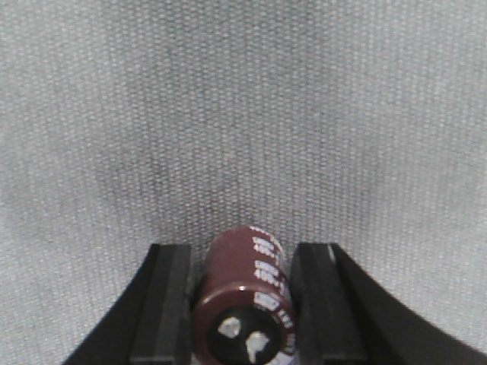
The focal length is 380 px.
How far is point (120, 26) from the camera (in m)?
0.12
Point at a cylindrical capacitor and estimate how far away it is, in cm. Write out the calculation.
Location: (244, 321)
Endpoints: (197, 295), (288, 295)
Span in the image = 288 - 197 = 91 px
Actual span ≈ 2.3 cm
Distance from the camera = focal length · actual span / span in the image = 380 · 2.3 / 91 = 9.6 cm
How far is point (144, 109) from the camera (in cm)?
13.1
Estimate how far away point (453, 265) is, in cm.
14.5
